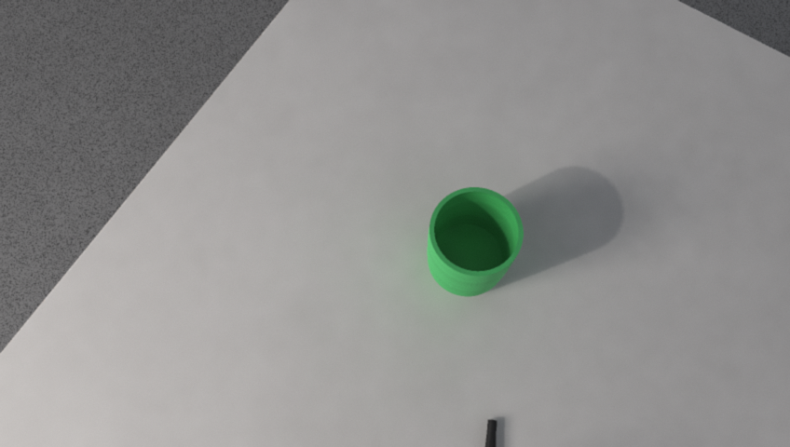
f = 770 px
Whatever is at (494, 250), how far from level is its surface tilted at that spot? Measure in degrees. 1
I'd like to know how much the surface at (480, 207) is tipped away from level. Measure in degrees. 88
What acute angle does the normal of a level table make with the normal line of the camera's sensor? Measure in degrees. 20
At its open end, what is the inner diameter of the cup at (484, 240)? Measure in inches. 2
